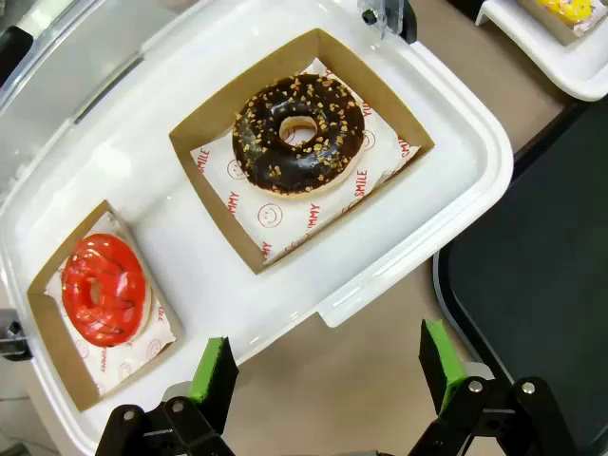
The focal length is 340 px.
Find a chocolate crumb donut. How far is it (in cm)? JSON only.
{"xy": [317, 102], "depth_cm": 21.7}
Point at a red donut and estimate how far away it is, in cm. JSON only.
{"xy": [104, 285], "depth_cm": 22.9}
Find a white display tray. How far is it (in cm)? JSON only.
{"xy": [115, 157], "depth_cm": 28.4}
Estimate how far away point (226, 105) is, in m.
0.247
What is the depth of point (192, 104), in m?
0.274
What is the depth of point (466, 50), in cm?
24.6
